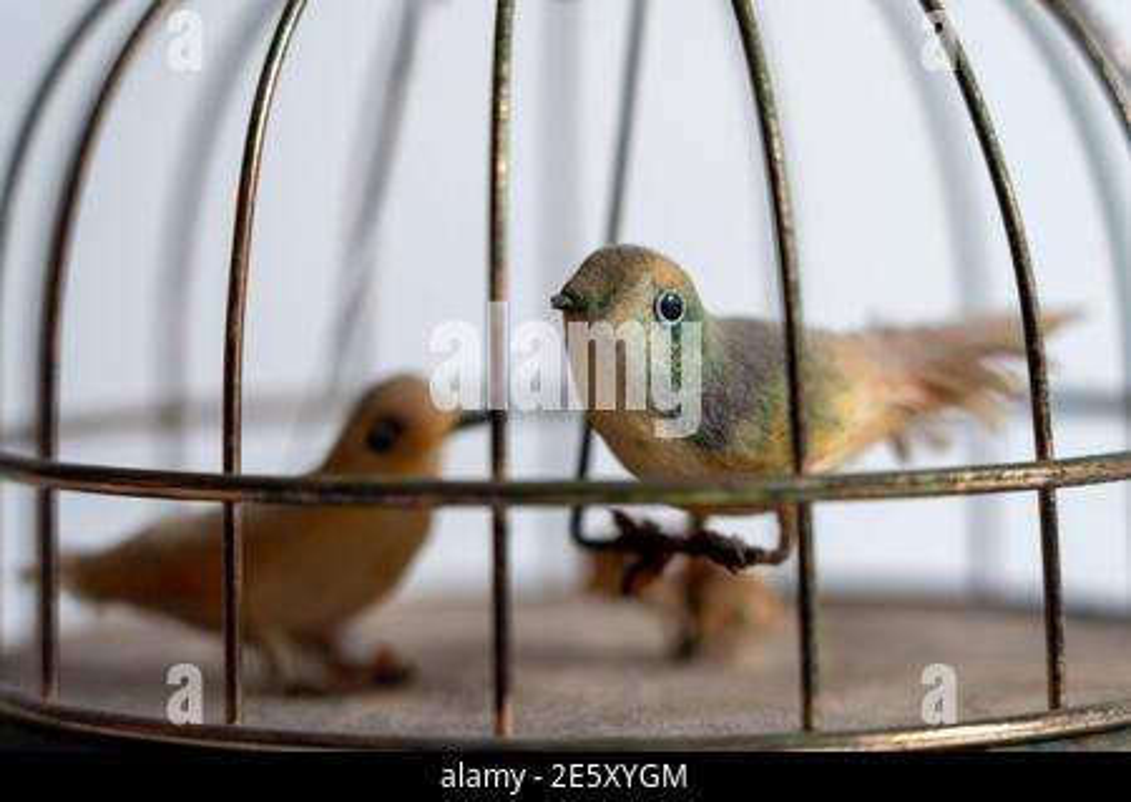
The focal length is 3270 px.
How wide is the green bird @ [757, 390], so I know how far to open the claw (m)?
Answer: 0.020 m
